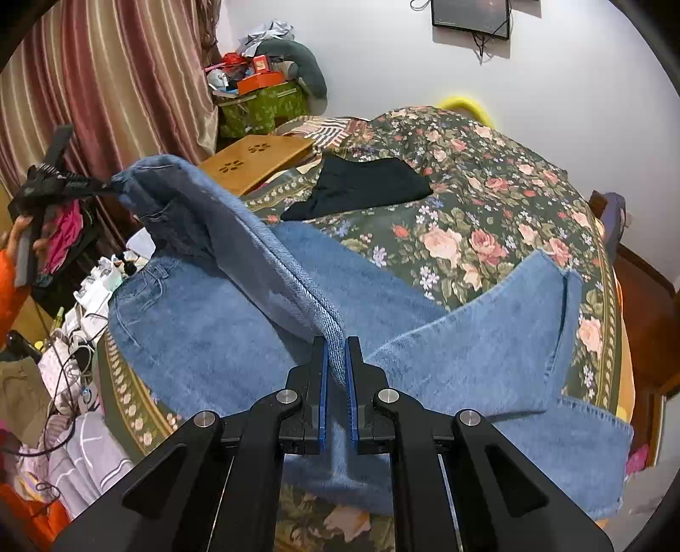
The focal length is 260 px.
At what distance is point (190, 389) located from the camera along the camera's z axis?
0.169 m

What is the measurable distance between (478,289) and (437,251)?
6.9 centimetres

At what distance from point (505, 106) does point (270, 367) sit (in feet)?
5.184

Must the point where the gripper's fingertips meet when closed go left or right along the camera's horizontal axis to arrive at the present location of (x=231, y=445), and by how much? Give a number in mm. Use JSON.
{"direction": "left", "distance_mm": 30}

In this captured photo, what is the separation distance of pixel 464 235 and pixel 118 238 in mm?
1826

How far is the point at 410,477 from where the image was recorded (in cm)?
4.5

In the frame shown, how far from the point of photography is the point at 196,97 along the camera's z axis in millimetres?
1223

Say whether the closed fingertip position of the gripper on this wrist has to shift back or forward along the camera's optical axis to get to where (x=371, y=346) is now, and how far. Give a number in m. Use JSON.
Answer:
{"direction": "forward", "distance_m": 0.075}

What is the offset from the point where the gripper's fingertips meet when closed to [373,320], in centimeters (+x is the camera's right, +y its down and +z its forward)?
(3.4, -0.3, 9.4)

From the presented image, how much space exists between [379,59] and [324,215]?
54.18 inches

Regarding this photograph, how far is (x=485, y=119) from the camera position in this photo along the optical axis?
1.057m

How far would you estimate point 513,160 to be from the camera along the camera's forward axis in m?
0.505

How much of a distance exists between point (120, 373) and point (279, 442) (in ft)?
0.809

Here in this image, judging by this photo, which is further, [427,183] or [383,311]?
[427,183]

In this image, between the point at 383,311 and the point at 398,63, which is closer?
the point at 383,311

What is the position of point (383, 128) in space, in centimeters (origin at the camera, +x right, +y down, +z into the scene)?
(14.4, -43.9, 65.2)

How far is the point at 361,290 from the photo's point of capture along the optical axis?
24.6 centimetres

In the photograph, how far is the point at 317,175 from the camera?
2.006 ft

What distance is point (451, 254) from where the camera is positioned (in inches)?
11.83

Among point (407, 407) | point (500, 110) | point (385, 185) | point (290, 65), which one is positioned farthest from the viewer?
point (290, 65)

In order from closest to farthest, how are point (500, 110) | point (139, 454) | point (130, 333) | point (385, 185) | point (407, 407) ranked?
point (407, 407) → point (139, 454) → point (130, 333) → point (385, 185) → point (500, 110)

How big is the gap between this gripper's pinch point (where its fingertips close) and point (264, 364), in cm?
7.6

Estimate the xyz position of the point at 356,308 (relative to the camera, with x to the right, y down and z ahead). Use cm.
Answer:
(2.1, 2.4, 23.2)

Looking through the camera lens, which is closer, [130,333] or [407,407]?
[407,407]

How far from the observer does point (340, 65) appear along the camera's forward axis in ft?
4.011

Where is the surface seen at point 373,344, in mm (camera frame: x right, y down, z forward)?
(33, 50, 206)

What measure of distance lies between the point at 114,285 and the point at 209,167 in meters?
0.491
